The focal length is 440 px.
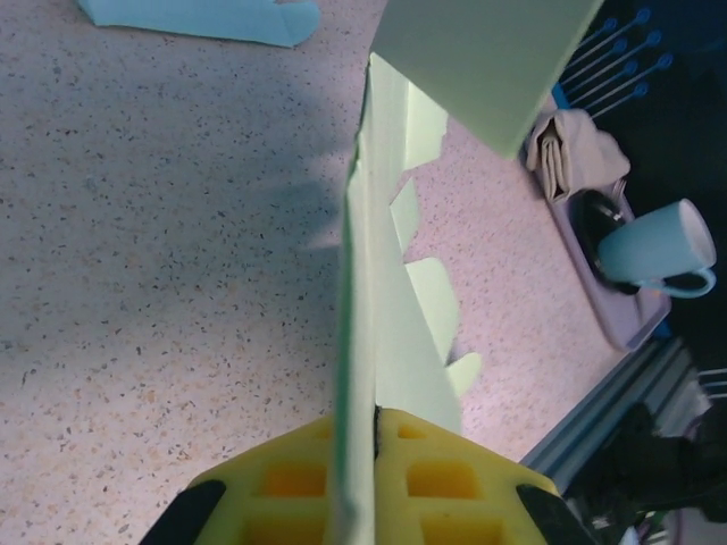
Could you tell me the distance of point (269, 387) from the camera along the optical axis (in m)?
0.27

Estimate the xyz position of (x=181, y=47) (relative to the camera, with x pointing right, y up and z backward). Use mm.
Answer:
(-125, 155, -301)

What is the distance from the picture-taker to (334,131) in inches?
14.36

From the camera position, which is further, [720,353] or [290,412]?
[720,353]

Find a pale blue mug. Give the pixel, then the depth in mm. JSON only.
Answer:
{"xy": [659, 256], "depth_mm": 512}

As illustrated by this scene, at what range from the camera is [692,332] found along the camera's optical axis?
2.152ft

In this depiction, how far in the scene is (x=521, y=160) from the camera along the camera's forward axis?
1.782 ft

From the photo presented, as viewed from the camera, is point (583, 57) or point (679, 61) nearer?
point (679, 61)

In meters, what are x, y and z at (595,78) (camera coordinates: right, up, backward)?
(0.362, 0.301, -0.682)

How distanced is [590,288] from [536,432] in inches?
8.57

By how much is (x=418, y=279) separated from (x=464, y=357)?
7.6 cm

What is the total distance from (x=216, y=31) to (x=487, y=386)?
0.35m

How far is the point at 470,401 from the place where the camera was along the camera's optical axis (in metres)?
0.36

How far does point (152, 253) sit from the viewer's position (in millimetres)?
248

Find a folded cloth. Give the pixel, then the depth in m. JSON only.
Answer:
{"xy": [568, 153], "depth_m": 0.492}

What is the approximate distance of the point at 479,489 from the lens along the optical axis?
0.202 feet

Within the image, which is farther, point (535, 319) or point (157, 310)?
point (535, 319)

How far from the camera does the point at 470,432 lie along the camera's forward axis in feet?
1.15

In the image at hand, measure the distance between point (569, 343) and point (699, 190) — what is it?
13.54 inches
